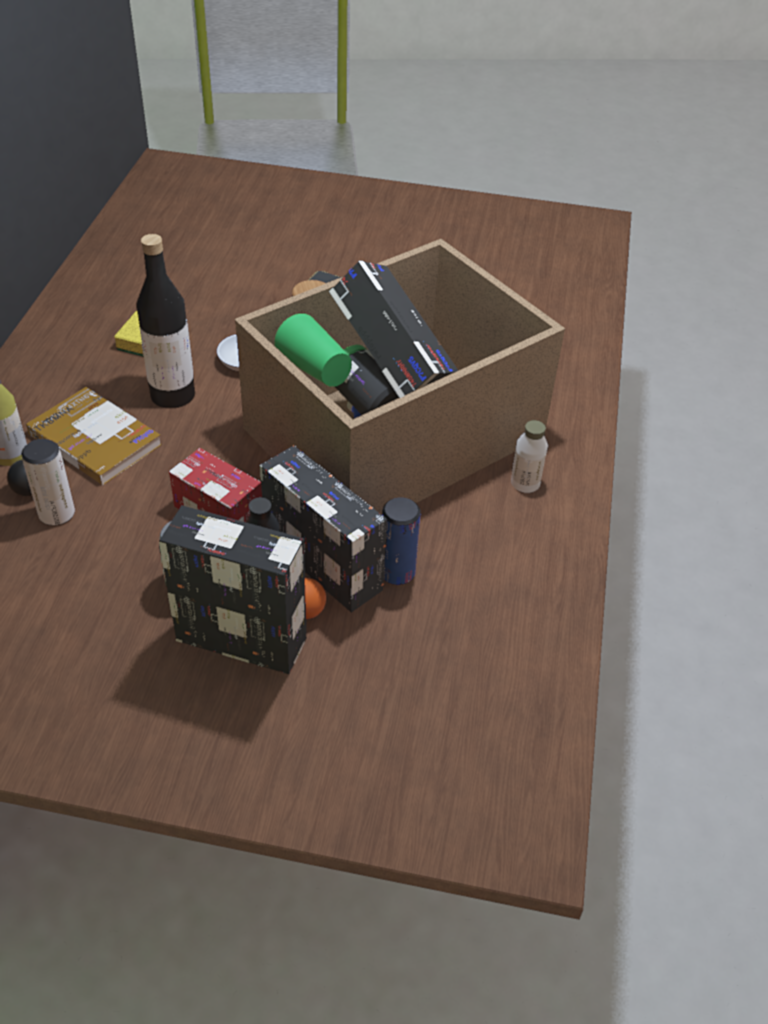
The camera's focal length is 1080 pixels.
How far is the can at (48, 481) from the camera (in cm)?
156.0
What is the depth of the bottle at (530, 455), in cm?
171.3
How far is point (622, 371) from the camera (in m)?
3.10
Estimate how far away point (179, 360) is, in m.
1.75
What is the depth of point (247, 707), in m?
1.40
